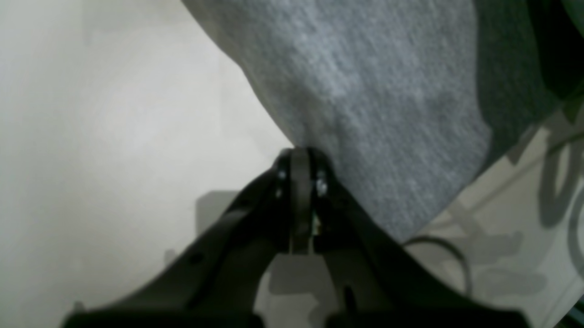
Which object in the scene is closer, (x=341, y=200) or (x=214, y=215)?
(x=341, y=200)

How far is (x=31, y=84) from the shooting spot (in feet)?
0.352

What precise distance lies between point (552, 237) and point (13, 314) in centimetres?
32.2

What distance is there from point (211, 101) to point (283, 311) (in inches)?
4.96

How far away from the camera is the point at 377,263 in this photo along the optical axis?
0.061 m

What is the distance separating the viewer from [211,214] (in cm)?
12.8

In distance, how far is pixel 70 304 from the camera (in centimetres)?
13.3

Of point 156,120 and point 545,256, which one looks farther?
point 545,256

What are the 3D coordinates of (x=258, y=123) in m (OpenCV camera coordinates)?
(-0.018, -0.021, 0.120)

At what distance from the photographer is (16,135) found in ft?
0.368

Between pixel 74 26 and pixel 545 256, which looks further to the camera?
pixel 545 256

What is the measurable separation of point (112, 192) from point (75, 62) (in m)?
0.061

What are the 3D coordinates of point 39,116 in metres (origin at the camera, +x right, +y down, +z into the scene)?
(-0.118, -0.023, 0.111)

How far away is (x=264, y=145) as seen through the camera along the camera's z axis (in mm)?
123

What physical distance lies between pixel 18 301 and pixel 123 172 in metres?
0.098

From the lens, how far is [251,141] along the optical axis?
12.2 cm

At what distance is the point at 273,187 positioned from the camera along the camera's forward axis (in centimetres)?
9.4

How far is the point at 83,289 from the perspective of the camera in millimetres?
131

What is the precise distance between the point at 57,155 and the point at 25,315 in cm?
9.6

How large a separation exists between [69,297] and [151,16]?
15.1 centimetres

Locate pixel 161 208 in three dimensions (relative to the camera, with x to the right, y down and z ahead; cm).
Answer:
(-6.8, 2.1, 12.5)
